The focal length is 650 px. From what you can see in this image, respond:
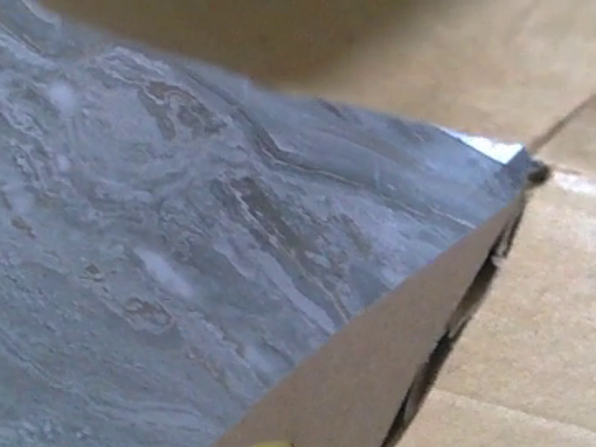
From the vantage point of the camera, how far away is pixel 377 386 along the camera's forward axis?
0.069 meters

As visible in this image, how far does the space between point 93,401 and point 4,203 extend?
0.309 ft

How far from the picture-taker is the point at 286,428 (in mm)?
90

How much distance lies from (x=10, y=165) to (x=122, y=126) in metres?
0.071

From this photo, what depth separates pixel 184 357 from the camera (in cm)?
27.0

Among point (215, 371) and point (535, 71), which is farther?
point (215, 371)

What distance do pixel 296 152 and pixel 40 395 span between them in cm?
23.3

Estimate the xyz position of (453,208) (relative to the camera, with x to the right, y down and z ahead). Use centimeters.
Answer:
(11.4, -1.1, 48.0)

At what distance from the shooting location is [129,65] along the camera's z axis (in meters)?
0.375

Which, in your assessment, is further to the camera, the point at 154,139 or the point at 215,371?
the point at 154,139

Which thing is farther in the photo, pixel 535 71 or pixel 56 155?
pixel 56 155

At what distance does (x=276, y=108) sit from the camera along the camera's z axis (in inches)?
17.06

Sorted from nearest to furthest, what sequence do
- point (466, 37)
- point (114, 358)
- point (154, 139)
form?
point (466, 37) → point (114, 358) → point (154, 139)

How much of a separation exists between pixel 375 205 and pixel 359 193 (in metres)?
0.014

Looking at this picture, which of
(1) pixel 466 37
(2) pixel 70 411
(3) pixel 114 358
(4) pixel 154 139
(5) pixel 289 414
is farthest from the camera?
(4) pixel 154 139

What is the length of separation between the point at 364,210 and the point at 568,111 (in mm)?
358

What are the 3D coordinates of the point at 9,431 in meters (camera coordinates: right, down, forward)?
(-0.097, 0.070, 0.213)

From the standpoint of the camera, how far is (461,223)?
1.548ft

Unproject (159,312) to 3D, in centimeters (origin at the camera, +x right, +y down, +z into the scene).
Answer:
(-6.0, 3.8, 27.7)

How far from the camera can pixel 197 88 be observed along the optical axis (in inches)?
15.64

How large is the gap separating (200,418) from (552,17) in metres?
0.235

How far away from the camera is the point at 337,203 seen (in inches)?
15.82

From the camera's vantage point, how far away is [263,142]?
400mm
